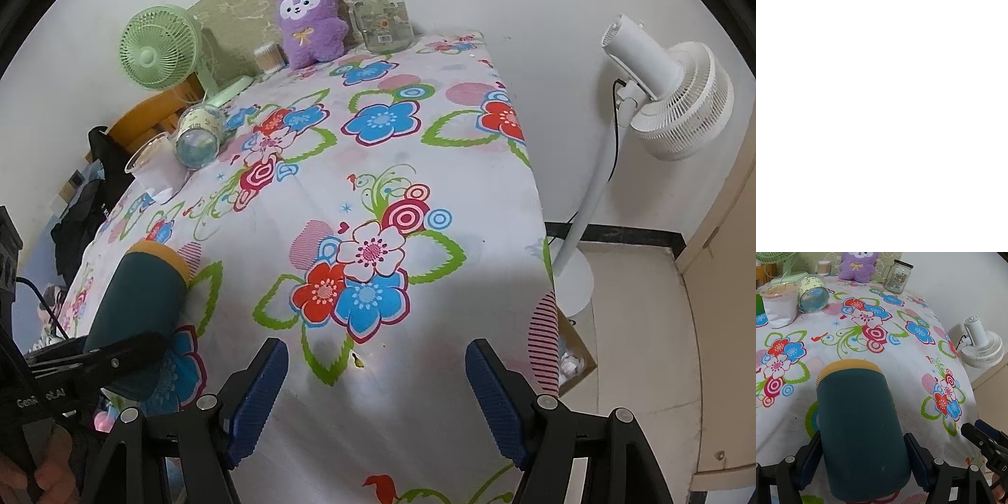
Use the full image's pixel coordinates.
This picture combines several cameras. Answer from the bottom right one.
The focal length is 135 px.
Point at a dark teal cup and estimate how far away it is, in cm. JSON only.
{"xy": [862, 433], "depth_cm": 8.1}
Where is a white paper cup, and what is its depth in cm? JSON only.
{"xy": [779, 309], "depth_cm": 15.4}
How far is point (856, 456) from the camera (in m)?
0.075
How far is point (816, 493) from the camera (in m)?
0.102
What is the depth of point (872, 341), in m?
0.208
